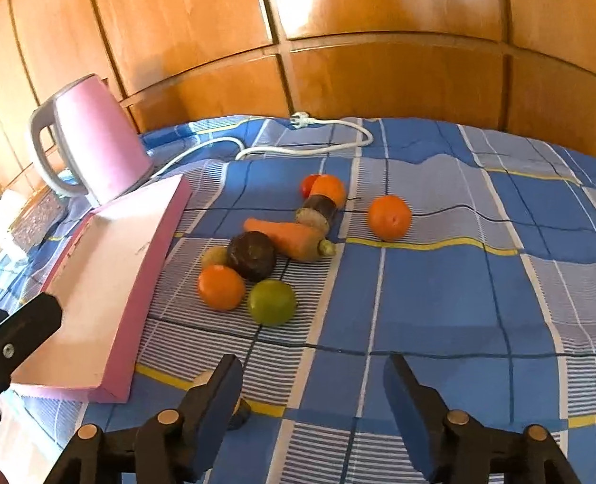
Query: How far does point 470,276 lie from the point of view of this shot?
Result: Roughly 194 mm.
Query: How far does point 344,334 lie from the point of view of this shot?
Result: Roughly 180 mm.
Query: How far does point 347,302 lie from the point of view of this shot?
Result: Roughly 201 mm.
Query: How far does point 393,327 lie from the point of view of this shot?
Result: Roughly 177 mm.
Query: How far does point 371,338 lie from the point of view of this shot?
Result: Roughly 174 mm.
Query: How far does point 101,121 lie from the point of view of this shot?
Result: Roughly 368 mm.
